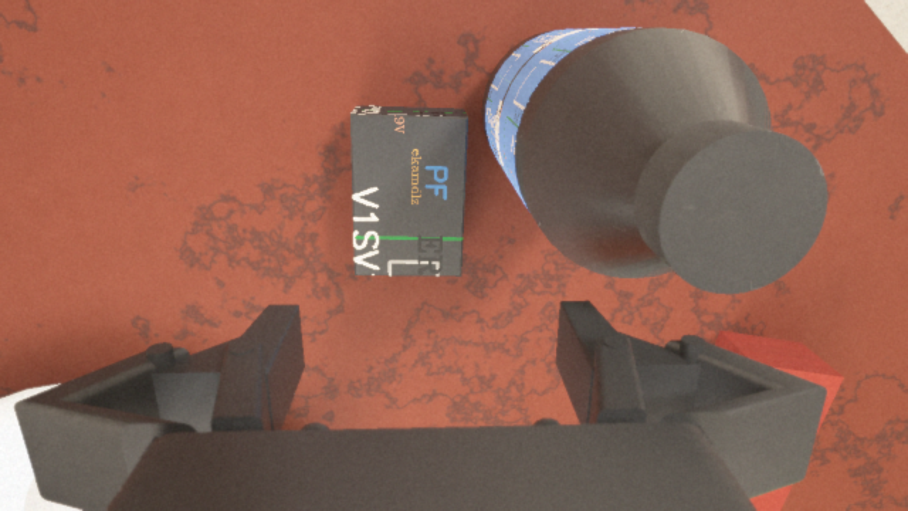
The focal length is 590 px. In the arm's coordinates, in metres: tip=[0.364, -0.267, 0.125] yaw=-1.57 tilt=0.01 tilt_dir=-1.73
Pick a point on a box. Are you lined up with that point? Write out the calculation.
Box: at (409, 189)
Where the gripper would land: (426, 216)
Error right in the image ≈ -0.006 m
Error up in the image ≈ 0.010 m
Image right, in the arm's axes = (cos(yaw), sin(yaw)) = (cos(-1.57), sin(-1.57)) = (0.001, -1.000)
Image up, in the arm's axes = (-sin(yaw), cos(yaw)) = (1.000, 0.001)
Move = error right × image right + error up × image up = -0.006 × (0.001, -1.000) + 0.010 × (1.000, 0.001) = (0.010, 0.006) m
Target = tip + move = (0.364, -0.267) + (0.010, 0.006) = (0.374, -0.261) m
Distance to move = √(0.010² + 0.006²) = 0.012 m
Lined up (within 0.02 m)? 0.012 < 0.02, so yes
